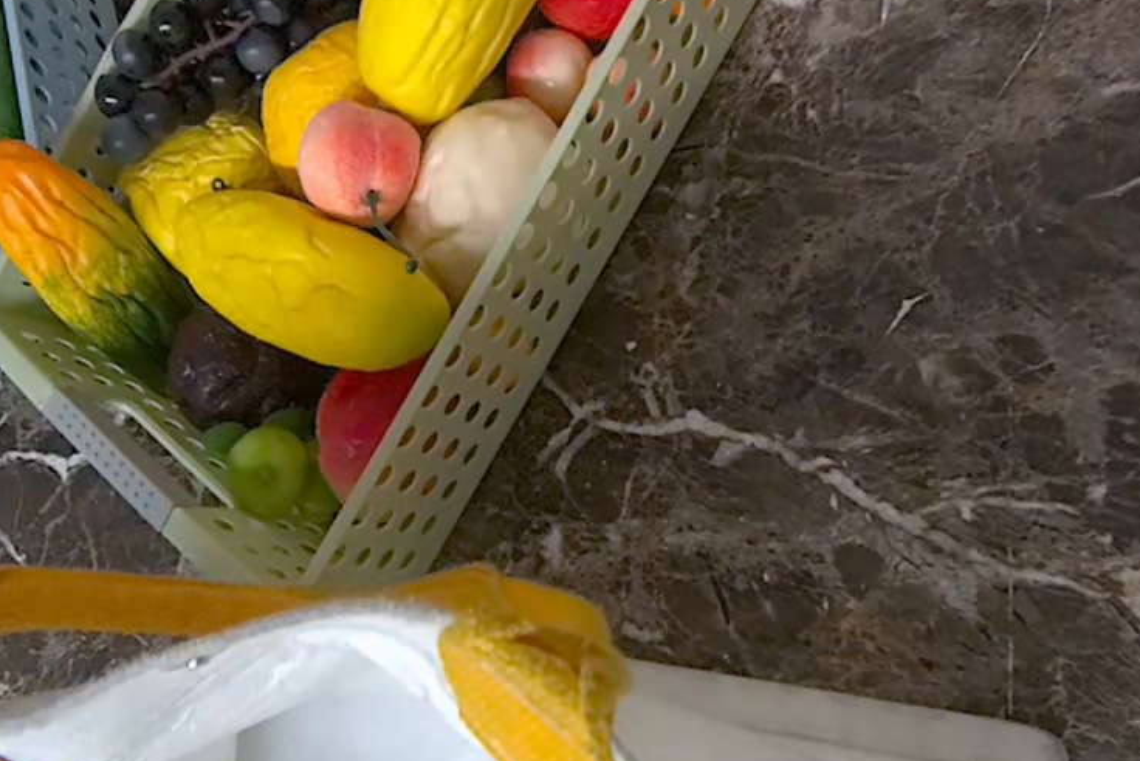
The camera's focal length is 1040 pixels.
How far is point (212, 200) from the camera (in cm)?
38.3
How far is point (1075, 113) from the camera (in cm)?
35.3
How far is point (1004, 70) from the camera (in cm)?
36.6
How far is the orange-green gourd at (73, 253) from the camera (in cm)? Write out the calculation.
Physical span: about 4.4 cm
Opposite edges: (34, 287), (126, 210)
Span in the image = sqrt((126 - 34)^2 + (287 - 210)^2) = 120 px
Depth = focal length * physical span / span in the image = 1040 * 4.4 / 120 = 38.1 cm
